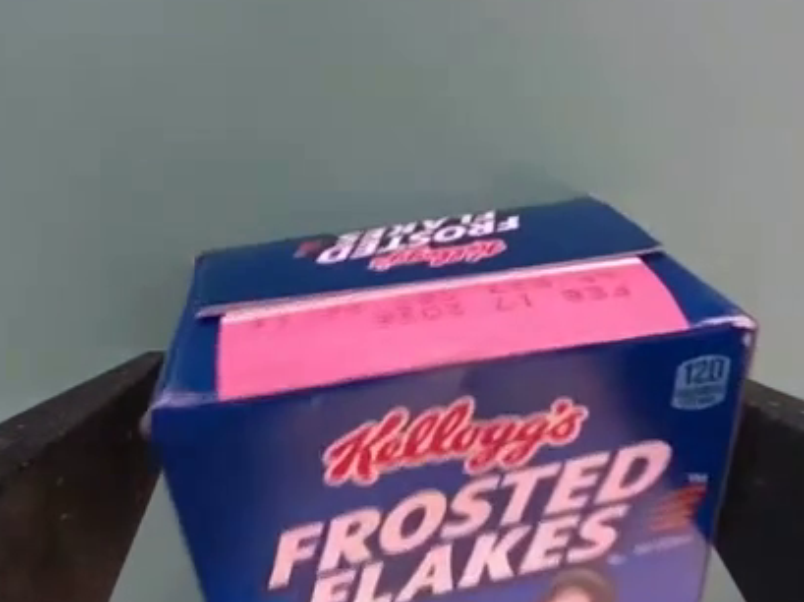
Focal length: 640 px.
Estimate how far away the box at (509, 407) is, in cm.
7.8
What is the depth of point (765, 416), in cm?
8.0
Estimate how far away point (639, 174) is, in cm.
11.2
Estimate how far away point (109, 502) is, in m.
0.083
